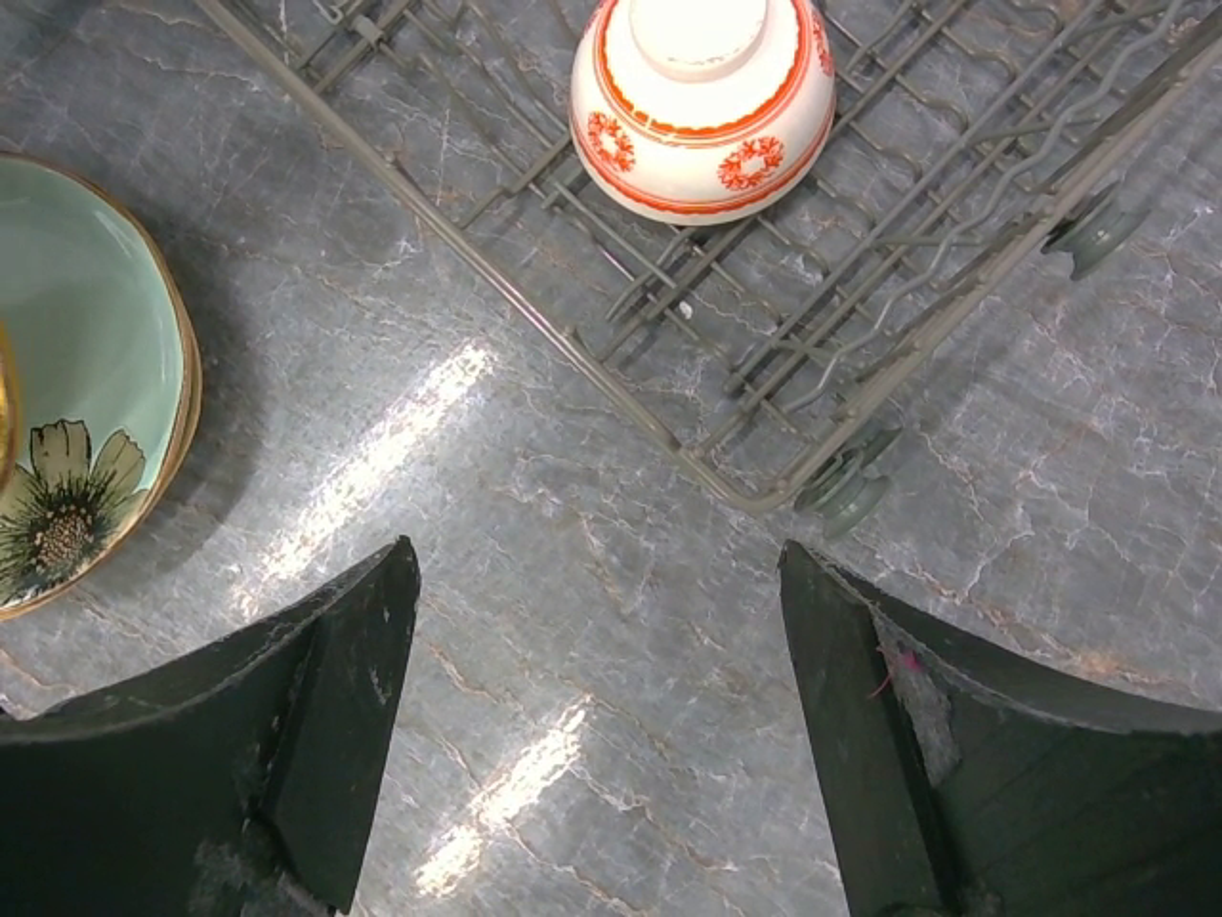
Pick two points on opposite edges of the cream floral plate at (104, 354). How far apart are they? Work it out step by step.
True span ≈ 15.7 cm
Edges: (101, 191), (101, 560)
Apparent span = 560 - 191 = 369 px
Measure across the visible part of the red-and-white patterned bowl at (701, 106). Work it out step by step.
True span ≈ 10.5 cm
Edges: (571, 112), (833, 112)
Apparent span = 833 - 571 = 262 px
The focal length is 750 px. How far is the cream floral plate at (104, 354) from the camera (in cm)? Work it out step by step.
Depth = focal length * true span / apparent span = 750 * 15.7 / 369 = 31.9 cm
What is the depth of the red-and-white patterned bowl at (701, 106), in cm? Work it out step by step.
Depth = focal length * true span / apparent span = 750 * 10.5 / 262 = 30.1 cm
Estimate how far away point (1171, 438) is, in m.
0.32
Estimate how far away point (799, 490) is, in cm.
23.4
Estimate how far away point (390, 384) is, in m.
0.34
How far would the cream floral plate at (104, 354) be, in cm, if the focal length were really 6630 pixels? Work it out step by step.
Depth = focal length * true span / apparent span = 6630 * 15.7 / 369 = 282.1 cm
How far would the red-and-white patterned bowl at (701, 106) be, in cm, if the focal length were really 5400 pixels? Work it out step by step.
Depth = focal length * true span / apparent span = 5400 * 10.5 / 262 = 216.4 cm
